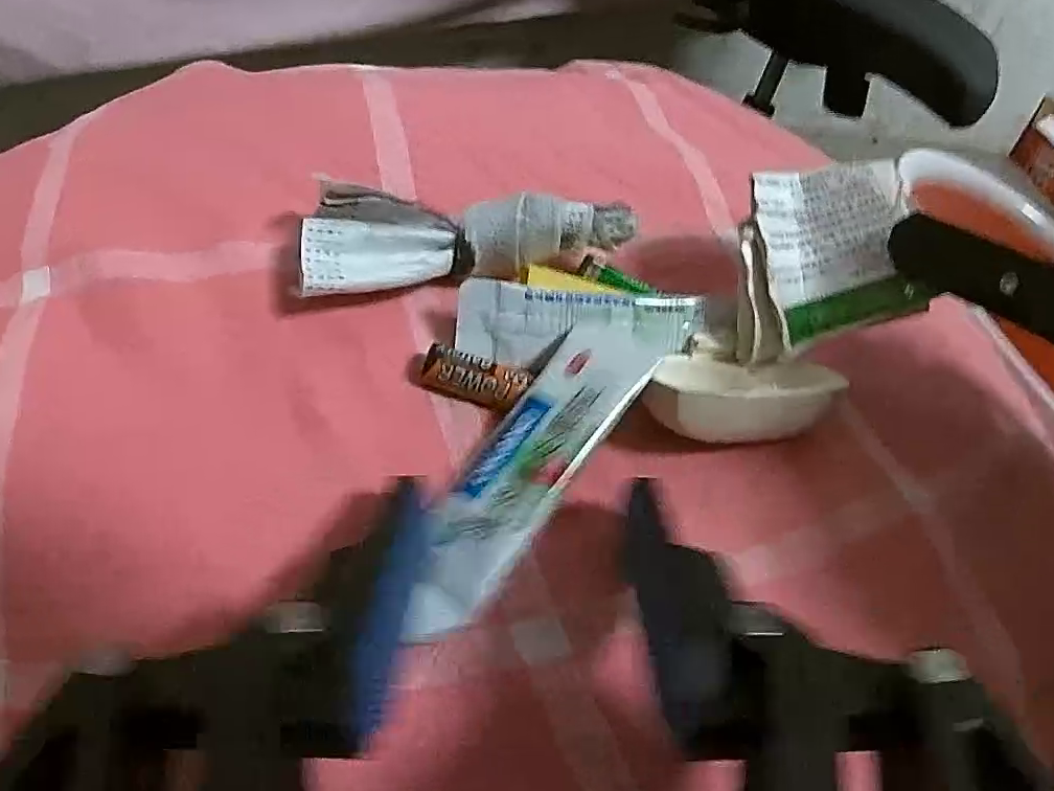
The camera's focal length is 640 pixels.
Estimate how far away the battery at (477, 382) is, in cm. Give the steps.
True size ≈ 2.4 cm
Edge pixels: (417, 363), (519, 396)
Size in pixels = √((519 − 417)² + (396 − 363)²) = 107 px
Distance from the camera = focal length × true size ÷ size in pixels = 640 × 2.4 ÷ 107 = 14.4 cm
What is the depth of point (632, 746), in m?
0.091
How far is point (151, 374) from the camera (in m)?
0.123
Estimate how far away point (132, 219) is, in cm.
14.6
